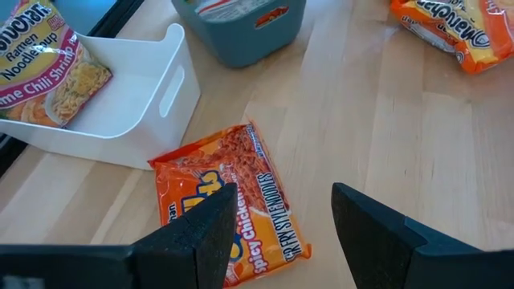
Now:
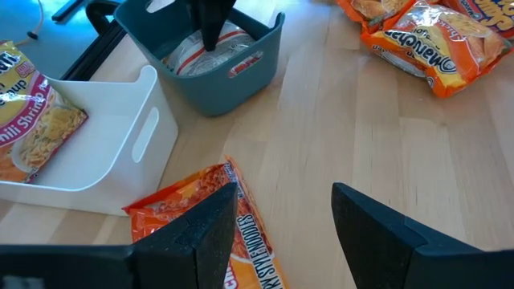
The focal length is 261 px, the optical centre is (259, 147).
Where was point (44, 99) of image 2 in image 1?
[73, 53]
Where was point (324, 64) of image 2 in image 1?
[350, 35]
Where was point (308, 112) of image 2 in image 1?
[330, 82]
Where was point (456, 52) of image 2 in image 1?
[492, 26]
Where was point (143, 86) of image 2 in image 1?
[169, 45]
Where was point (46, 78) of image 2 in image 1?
[75, 33]
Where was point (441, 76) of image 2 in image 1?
[472, 51]
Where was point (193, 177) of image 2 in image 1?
[215, 136]
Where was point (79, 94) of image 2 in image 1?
[105, 52]
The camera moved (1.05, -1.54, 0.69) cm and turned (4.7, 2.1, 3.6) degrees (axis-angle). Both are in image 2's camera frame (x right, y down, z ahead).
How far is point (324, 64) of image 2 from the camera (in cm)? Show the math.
Same point in image 1: (350, 35)
Lens distortion: small
Without the rotation = (350, 35) rotated by (-4.7, -2.1, -3.6) degrees = (331, 56)
Parallax in y = 56 − 64 = -8 px, too small to triangulate
Depth ≈ 35.5 cm
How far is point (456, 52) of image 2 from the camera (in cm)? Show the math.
Same point in image 1: (492, 26)
Lens distortion: small
Without the rotation = (492, 26) rotated by (-4.7, -2.1, -3.6) degrees = (461, 41)
Parallax in y = 41 − 52 = -11 px
Pixels from centre = 41 − 147 = -106 px
Depth = (focal length × move down − pixels from centre × move ahead) / parallax = (261 × (-1.54) − (-106) × 0.69) / (-11) = (-401.94 − (-73.14)) / (-11) = -328.8 / (-11) = 29.9 cm
